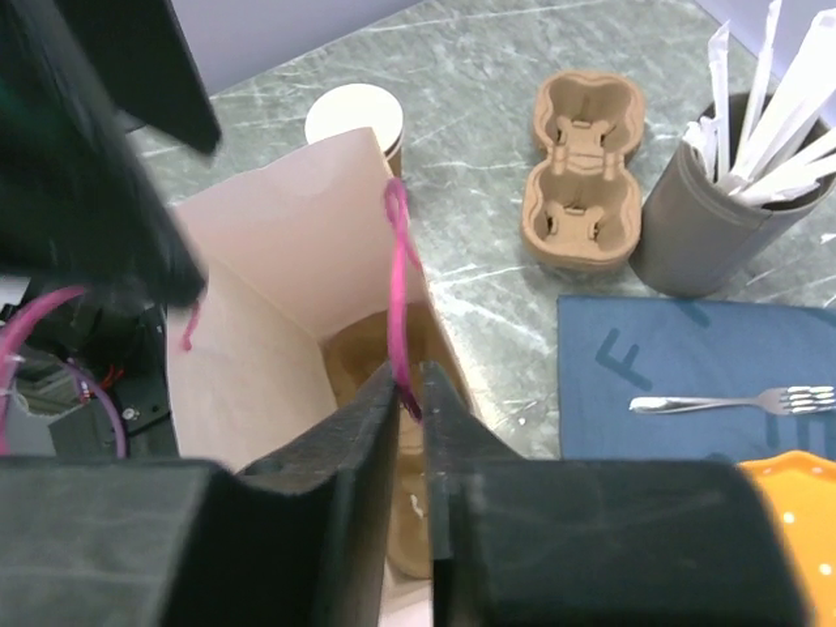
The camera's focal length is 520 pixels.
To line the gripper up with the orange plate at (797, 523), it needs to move 0.029 meters to the right.
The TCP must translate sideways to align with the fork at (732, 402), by 0.270 meters to the right.
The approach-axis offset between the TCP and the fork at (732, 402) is 0.145 meters.
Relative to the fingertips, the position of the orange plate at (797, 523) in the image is lower.
